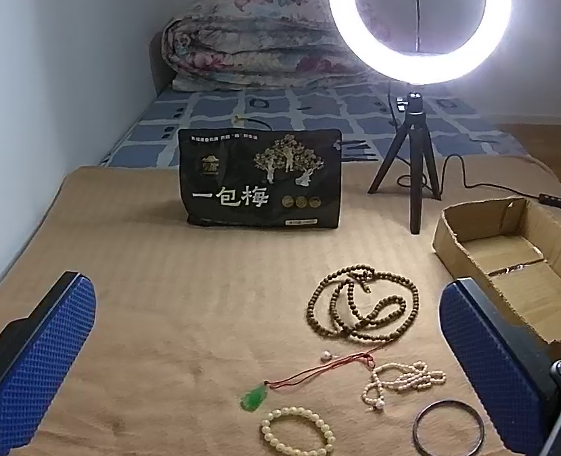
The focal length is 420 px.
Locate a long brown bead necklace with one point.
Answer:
(362,303)

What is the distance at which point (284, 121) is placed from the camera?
1.02m

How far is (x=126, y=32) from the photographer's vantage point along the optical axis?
0.96 meters

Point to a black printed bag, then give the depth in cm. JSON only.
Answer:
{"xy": [260, 177], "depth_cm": 58.8}

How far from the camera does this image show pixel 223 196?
1.963ft

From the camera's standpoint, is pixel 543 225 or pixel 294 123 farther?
pixel 294 123

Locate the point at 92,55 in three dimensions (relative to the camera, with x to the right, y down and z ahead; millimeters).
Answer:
(-408, -361, 777)

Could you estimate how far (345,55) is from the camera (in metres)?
1.25

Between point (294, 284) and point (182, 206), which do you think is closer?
point (294, 284)

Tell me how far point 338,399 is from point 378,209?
360mm

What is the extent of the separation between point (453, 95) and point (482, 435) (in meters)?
1.20

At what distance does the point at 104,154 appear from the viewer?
0.89 m

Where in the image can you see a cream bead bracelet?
(298, 434)

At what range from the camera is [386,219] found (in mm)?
631

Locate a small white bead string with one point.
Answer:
(401, 380)

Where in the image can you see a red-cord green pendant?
(256, 397)

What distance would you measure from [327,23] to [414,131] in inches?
29.60

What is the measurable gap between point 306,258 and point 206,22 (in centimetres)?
91.6

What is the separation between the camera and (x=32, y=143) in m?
0.58

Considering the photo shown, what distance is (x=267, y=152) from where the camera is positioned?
573 millimetres

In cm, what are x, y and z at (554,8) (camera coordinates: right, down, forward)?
(139.6, -101.5, 152.9)

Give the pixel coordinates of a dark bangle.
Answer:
(449, 431)

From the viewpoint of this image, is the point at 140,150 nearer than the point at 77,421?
No
